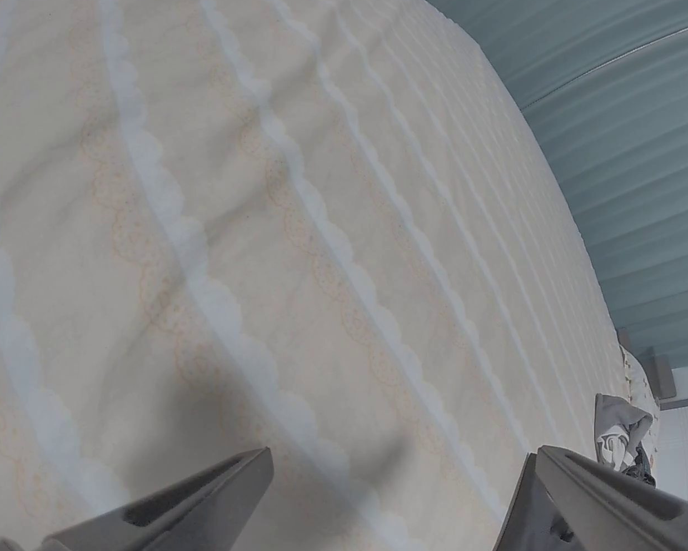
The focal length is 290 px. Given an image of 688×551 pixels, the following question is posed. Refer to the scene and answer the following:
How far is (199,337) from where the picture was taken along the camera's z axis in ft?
0.36

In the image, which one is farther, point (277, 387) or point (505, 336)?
point (505, 336)

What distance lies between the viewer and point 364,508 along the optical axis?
11.4cm

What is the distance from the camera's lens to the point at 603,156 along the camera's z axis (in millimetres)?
949

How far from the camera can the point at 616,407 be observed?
386 millimetres

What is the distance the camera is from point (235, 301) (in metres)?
0.12

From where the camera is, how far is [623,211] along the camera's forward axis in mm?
960

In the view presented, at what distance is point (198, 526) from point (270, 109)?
196mm

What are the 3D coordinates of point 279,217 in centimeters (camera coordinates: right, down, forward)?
(-3.3, -3.0, 15.0)

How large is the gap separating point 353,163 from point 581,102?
145.7cm

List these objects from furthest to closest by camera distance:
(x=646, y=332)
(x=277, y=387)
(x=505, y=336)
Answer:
(x=646, y=332), (x=505, y=336), (x=277, y=387)

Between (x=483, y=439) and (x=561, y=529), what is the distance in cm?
18.8

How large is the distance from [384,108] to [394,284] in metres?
0.17

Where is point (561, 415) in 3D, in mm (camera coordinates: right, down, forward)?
(285, 183, 284)

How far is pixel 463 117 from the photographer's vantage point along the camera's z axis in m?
0.38

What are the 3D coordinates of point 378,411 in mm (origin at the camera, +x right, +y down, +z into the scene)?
(17, 72, 141)

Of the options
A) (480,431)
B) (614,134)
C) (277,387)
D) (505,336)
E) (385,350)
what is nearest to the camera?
(277,387)

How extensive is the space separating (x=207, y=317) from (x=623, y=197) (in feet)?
5.30

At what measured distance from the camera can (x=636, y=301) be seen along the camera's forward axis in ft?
3.36

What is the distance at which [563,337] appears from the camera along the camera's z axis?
1.214 ft

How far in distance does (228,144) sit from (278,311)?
90 mm

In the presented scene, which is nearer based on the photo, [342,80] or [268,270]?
[268,270]

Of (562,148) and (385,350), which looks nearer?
(385,350)
